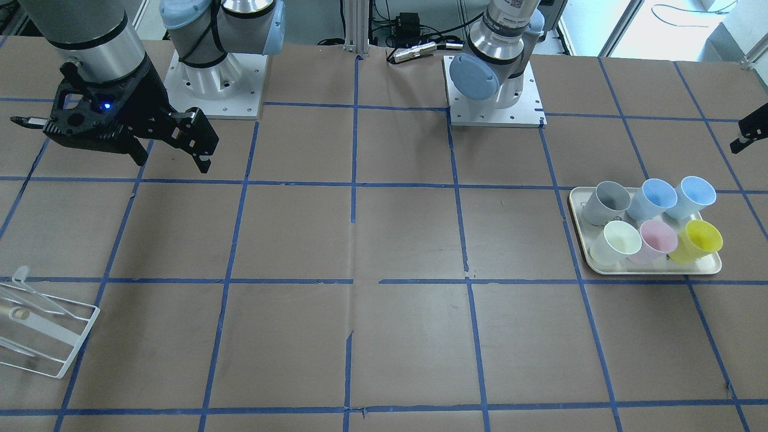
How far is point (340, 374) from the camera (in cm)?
76.3
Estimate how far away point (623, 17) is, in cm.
180.0
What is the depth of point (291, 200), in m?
0.94
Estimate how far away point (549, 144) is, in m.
1.05
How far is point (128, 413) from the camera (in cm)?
71.6
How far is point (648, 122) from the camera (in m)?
1.11
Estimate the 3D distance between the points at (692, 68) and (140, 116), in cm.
143.6
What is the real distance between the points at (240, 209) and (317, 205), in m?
0.17
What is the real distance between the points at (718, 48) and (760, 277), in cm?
232.1
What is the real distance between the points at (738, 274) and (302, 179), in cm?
98.2
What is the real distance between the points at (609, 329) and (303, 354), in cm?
60.1
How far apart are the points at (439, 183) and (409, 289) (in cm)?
27.8
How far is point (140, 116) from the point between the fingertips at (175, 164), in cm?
12.9
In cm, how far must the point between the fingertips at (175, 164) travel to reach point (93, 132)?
18.0
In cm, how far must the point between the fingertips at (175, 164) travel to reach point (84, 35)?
22.7
